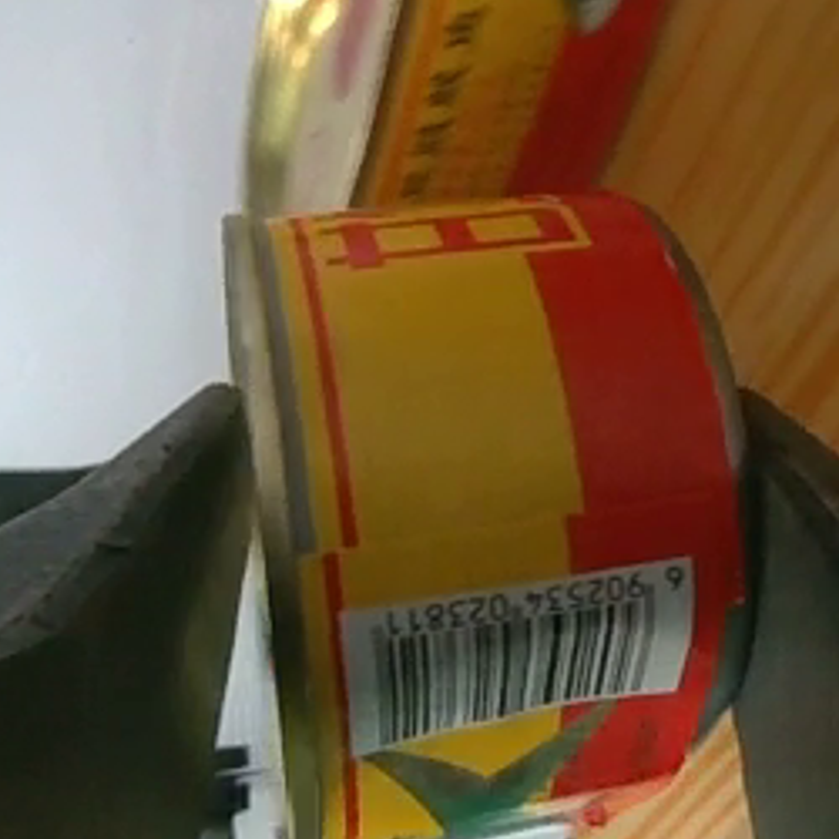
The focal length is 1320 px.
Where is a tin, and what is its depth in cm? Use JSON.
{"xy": [488, 384], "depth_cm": 11.7}
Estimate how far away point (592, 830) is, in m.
0.205
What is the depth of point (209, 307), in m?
0.778
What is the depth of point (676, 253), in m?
0.131
